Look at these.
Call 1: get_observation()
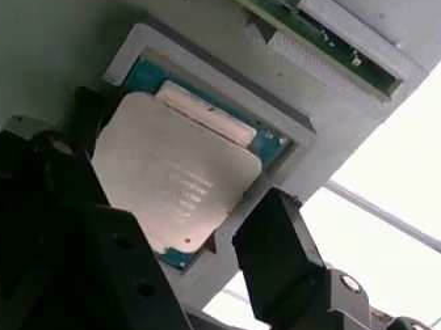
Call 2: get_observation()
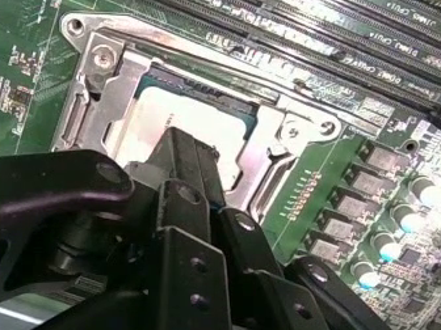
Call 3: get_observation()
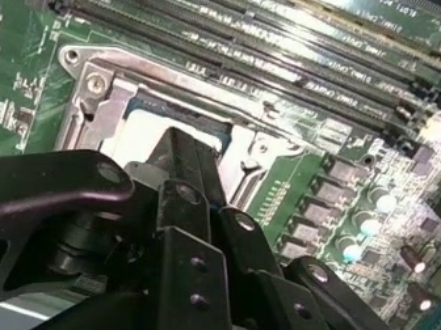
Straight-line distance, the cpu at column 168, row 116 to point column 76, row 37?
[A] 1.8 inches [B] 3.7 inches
A
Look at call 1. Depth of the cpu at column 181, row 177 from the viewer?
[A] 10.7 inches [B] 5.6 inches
B
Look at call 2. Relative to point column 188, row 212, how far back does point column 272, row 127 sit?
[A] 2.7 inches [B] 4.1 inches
A
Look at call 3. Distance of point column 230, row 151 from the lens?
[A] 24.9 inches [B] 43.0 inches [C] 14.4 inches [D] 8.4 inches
D
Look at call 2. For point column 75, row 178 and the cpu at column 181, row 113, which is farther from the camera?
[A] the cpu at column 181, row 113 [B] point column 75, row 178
A
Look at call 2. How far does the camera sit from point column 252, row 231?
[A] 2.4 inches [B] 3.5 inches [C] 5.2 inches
C
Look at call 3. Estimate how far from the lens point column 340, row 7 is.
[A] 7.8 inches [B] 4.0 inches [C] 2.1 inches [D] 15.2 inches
A
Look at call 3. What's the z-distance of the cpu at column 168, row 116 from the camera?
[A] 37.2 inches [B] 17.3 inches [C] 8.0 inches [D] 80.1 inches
C
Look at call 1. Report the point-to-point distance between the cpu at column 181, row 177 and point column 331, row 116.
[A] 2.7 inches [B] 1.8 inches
B
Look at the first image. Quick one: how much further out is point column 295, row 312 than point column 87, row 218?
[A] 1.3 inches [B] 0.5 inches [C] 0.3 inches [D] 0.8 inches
A
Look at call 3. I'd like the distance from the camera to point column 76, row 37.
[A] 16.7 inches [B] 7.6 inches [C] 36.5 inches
B
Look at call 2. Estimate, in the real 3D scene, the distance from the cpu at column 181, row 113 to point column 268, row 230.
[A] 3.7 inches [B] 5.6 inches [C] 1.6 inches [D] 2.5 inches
D
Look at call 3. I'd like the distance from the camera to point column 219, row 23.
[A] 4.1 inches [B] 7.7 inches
B
